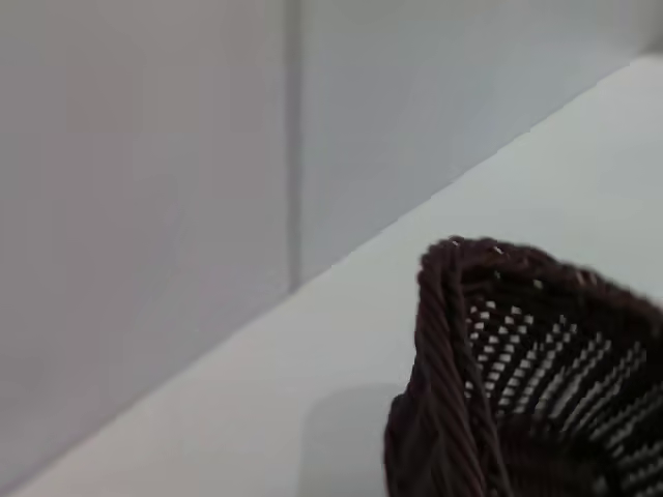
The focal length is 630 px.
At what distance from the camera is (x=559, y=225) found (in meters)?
0.549

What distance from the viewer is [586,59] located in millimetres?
664

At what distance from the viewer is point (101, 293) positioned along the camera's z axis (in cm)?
33.6

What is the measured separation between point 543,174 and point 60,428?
1.530 ft

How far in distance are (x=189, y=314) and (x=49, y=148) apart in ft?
0.512

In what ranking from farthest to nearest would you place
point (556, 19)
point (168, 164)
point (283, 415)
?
point (556, 19) > point (283, 415) > point (168, 164)

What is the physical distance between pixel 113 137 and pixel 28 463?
8.01 inches

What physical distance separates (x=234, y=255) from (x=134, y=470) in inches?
5.59

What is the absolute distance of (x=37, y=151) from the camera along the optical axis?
26.8 centimetres

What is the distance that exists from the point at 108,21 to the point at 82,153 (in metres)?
0.059

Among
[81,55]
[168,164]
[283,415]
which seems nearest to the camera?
[81,55]

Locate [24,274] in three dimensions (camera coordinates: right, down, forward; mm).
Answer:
(-139, 11, 296)

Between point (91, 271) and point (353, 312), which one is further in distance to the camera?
point (353, 312)

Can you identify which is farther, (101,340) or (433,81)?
(433,81)

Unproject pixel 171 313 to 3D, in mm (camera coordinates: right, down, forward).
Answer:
(-93, 38, 386)

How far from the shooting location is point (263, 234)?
411 millimetres

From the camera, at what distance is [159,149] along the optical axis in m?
0.313

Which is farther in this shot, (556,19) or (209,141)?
(556,19)

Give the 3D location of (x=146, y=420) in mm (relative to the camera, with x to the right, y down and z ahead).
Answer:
(-113, 108, 404)

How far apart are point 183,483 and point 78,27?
0.254 metres

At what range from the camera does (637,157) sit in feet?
2.057

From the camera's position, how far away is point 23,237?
0.934ft

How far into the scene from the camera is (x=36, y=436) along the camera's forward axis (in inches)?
14.15
